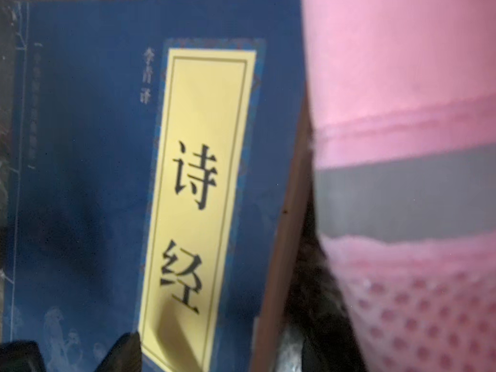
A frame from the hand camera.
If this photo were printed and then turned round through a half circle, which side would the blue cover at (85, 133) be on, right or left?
Right.

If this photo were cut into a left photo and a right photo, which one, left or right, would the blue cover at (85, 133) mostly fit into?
Left.

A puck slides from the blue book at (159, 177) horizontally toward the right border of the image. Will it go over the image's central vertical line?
Yes.

